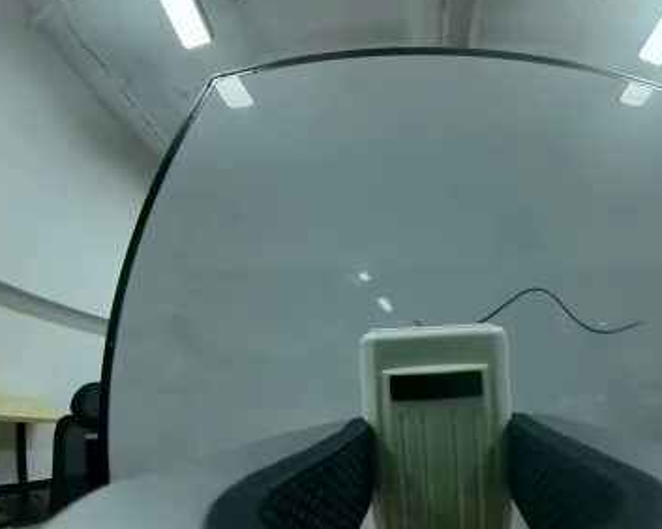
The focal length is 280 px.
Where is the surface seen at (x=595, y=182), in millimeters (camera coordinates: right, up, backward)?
(300, 108, -232)

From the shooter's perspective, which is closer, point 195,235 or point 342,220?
point 342,220

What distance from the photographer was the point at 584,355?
0.581 feet

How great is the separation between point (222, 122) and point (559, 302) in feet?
1.74

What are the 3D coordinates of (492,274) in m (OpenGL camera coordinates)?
(0.149, -0.008, -0.235)

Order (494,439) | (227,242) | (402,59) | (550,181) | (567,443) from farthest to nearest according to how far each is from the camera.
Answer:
(402,59) > (227,242) > (550,181) > (494,439) > (567,443)

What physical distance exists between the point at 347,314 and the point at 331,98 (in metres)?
0.32

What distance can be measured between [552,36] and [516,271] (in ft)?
8.80

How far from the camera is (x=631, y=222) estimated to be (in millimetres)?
201

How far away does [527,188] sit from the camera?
257mm

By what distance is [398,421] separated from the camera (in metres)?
0.09

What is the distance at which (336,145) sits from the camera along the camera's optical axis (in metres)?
0.35

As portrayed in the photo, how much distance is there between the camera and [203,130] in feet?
1.51

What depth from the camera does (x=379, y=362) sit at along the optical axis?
0.09 m

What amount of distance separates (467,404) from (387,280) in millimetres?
190

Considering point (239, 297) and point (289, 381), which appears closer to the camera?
point (289, 381)

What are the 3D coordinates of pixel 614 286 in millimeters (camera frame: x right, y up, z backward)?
(275, -17, -187)

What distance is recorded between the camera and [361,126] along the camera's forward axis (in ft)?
1.17

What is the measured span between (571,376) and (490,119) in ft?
1.07

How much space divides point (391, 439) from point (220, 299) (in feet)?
0.90

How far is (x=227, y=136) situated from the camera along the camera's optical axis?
0.43 metres

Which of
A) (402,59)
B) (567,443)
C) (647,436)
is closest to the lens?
(567,443)
